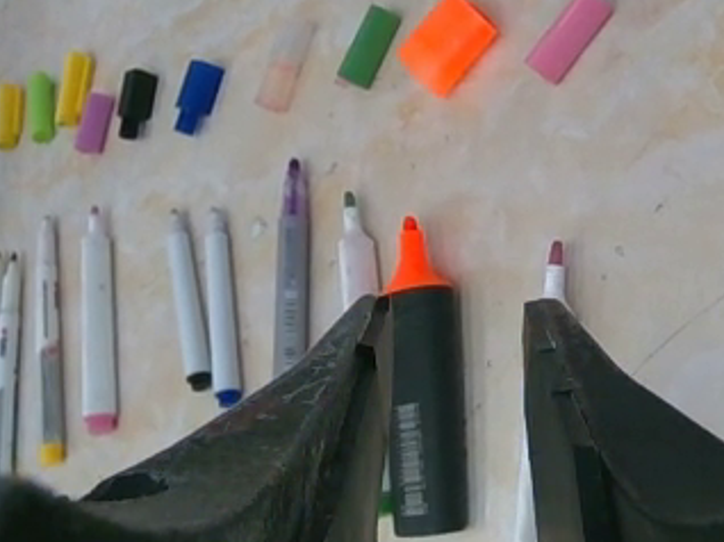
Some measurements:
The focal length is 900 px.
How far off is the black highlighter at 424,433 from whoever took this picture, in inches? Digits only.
10.5
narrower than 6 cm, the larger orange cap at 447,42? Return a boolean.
True
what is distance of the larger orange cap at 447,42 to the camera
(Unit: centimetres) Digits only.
30.5
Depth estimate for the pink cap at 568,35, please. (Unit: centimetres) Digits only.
28.1
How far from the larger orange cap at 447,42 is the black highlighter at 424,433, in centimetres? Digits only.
13.0
